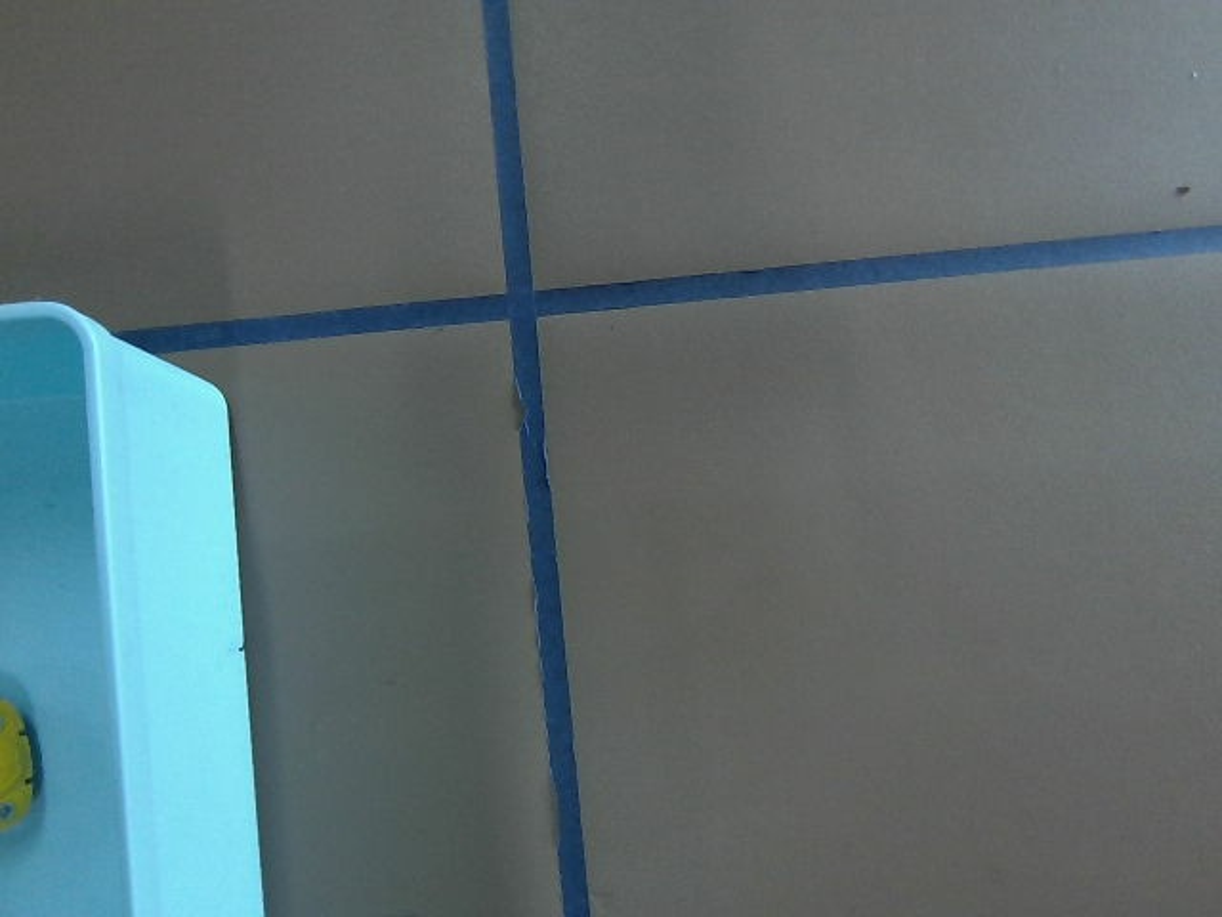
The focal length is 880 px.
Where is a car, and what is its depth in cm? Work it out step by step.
Pixel: (10, 763)
Opposite edges: (20, 711), (20, 822)
Size in the image = 822 − 711 = 111 px
Real size ≈ 3.9 cm
Depth = focal length × real size / size in the image = 880 × 3.9 / 111 = 30.9 cm
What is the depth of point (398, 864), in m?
0.333
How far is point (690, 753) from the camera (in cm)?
33.4
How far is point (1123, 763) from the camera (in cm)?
33.4
